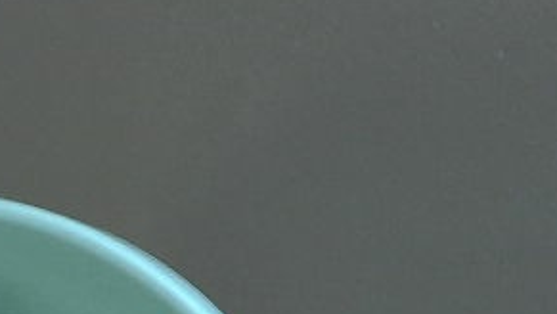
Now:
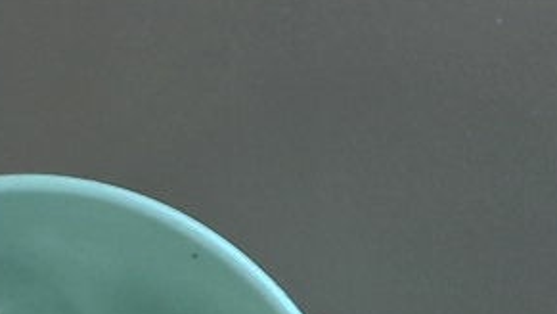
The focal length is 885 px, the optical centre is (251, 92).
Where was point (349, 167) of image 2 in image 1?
[359, 193]
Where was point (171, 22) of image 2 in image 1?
[190, 55]
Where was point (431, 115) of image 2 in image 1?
[436, 144]
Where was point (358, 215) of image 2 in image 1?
[368, 238]
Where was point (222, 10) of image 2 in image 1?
[239, 44]
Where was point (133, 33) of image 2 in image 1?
[154, 66]
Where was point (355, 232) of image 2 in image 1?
[364, 255]
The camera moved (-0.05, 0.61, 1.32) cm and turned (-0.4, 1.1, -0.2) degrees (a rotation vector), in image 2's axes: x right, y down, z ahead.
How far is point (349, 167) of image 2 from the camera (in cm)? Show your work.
Same point in image 1: (359, 193)
Lens distortion: small
Without the rotation = (359, 193) rotated by (0.4, -1.1, 0.2) degrees = (341, 187)
Parallax in y = 187 - 167 = 20 px
Pixels from centre = 187 - 92 = 95 px
Depth = (focal length * move down - pixels from centre * move ahead) / parallax = (885 * 0.61 - 95 * 1.32) / 20 = (539.85 - 125.4) / 20 = 414.45 / 20 = 20.7 cm
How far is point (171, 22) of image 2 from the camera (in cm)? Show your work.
Same point in image 1: (190, 55)
Lens distortion: small
Without the rotation = (190, 55) rotated by (0.4, -1.1, 0.2) degrees = (173, 49)
Parallax in y = 49 - 22 = 27 px
Pixels from centre = 49 - 92 = -43 px
Depth = (focal length * move down - pixels from centre * move ahead) / parallax = (885 * 0.61 - (-43) * 1.32) / 27 = (539.85 - (-56.76)) / 27 = 596.61 / 27 = 22.1 cm
